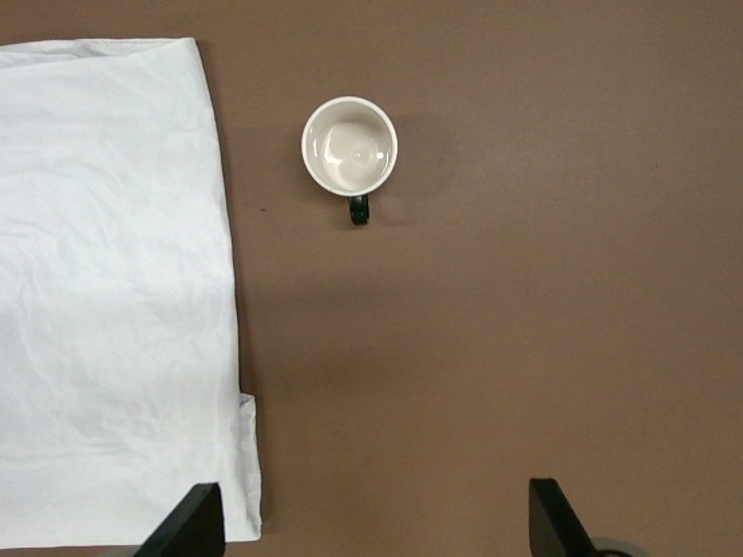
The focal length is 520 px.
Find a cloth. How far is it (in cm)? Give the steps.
Location: (115, 409)
Edges: (112, 41), (120, 544)
Size in pixels = √((120 - 112)² + (544 - 41)²) = 503 px
Actual size ≈ 60.7 cm
Distance from the camera = focal length × actual size / size in pixels = 520 × 60.7 / 503 = 62.8 cm
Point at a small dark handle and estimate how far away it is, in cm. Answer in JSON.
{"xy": [359, 204], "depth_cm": 53.4}
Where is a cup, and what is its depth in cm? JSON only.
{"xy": [350, 137], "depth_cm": 58.2}
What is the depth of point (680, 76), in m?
0.574
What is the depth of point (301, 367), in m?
0.635
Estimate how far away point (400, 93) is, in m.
0.582
